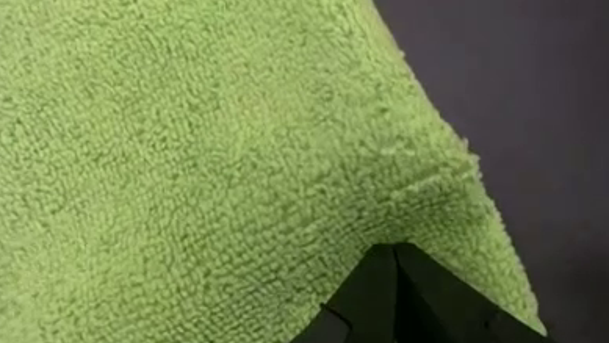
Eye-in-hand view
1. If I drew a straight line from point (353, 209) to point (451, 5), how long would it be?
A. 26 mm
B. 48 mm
B
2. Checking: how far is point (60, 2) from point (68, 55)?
12 mm
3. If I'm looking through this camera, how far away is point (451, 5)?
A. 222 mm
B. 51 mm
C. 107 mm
C
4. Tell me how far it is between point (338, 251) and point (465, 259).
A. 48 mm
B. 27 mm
B
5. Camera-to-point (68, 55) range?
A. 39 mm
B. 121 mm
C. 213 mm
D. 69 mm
B
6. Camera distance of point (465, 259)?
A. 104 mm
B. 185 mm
A
